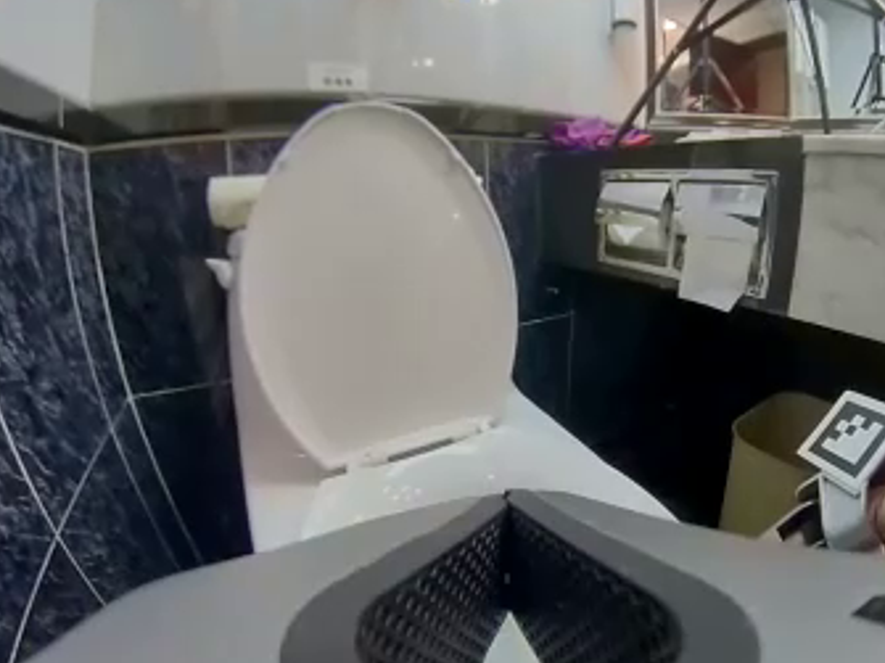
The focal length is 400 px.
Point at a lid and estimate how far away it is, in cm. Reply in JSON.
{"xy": [373, 278], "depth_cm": 48.1}
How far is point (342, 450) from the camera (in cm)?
44.5
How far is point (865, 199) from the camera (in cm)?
34.3
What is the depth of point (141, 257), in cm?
49.8
